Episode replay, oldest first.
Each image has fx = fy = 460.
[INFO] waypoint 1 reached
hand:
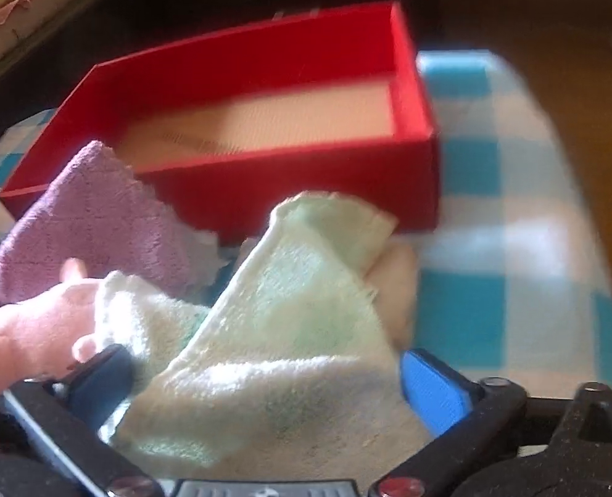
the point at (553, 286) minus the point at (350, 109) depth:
-13.2 centimetres.
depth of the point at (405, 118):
30.7 centimetres.
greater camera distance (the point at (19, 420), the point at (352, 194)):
The point at (352, 194).
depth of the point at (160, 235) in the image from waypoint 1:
22.8 centimetres.
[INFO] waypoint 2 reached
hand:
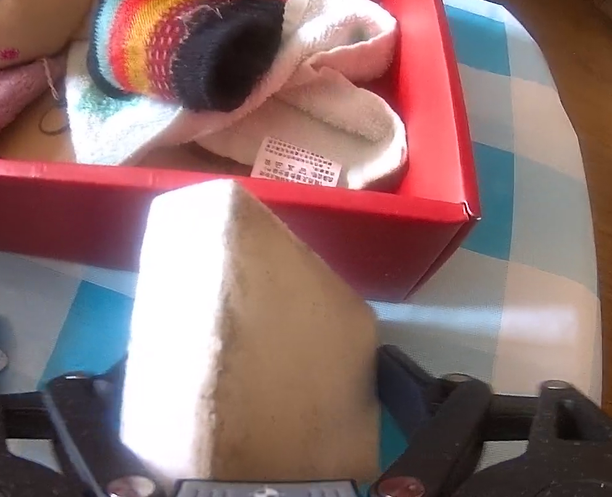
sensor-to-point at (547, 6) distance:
73.0 centimetres.
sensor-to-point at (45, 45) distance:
18.8 centimetres.
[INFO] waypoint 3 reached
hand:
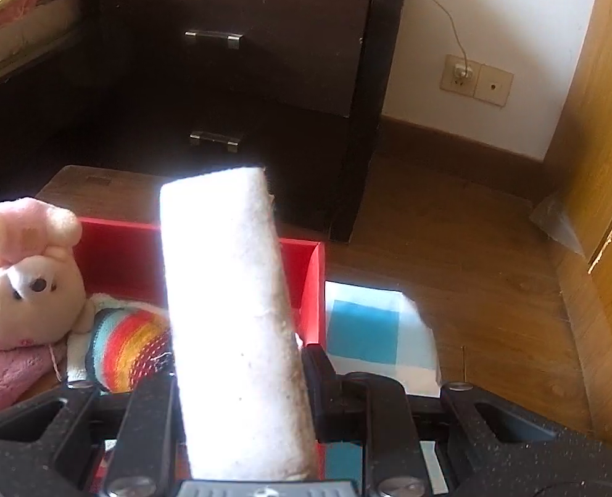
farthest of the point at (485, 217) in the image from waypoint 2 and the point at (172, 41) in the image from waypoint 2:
The point at (485, 217) in the image from waypoint 2.
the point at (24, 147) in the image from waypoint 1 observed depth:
44.7 centimetres.
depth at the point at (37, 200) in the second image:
12.0 centimetres.
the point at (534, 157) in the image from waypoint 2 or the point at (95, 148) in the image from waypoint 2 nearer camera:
The point at (95, 148) in the image from waypoint 2.
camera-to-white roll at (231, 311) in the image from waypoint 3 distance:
6.7 centimetres.
